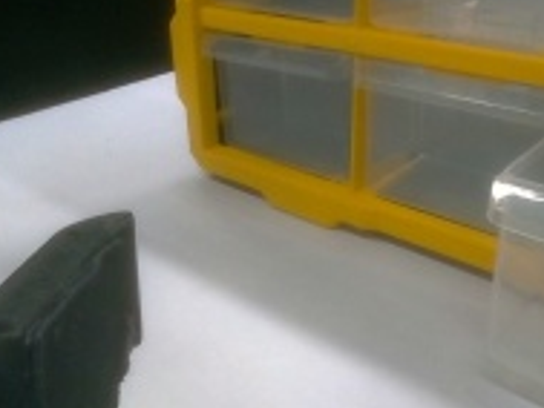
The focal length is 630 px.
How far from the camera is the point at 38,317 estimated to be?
68 millimetres

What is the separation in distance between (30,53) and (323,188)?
13.53 inches

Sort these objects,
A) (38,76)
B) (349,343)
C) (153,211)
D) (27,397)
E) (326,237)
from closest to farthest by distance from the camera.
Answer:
1. (27,397)
2. (349,343)
3. (326,237)
4. (153,211)
5. (38,76)

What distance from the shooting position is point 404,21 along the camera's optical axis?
31.3 centimetres

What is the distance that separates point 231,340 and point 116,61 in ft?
1.409

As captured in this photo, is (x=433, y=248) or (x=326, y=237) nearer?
(x=433, y=248)

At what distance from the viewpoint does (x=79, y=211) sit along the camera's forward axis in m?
0.411

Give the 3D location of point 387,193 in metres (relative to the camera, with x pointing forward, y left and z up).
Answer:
(0.359, -0.067, 0.006)

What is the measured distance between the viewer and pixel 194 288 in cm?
33.0

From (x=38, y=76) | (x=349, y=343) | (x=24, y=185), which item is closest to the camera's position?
(x=349, y=343)

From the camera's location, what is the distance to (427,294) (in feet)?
1.039

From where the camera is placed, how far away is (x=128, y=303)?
91 millimetres

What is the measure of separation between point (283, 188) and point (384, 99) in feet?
0.296

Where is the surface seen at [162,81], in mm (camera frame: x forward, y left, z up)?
(651, 112, 126)

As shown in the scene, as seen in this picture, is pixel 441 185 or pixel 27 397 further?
pixel 441 185

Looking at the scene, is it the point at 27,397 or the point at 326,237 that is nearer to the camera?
the point at 27,397

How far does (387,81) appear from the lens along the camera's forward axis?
316 millimetres

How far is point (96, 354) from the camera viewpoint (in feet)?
0.264

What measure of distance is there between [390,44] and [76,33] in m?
0.386

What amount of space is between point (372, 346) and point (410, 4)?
0.550ft

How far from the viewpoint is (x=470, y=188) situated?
1.057ft

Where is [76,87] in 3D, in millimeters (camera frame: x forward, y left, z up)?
(617, 190, 114)
